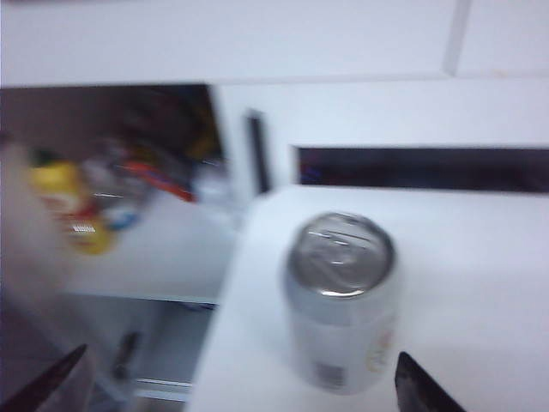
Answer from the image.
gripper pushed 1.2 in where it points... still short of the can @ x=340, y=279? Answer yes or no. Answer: yes
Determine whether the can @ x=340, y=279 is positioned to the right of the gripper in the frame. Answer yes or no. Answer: yes
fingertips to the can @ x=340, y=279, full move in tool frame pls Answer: right by 1.4 in, down by 1.7 in, forward by 3.0 in
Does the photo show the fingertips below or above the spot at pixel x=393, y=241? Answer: below
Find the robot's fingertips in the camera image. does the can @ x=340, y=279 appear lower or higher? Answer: higher
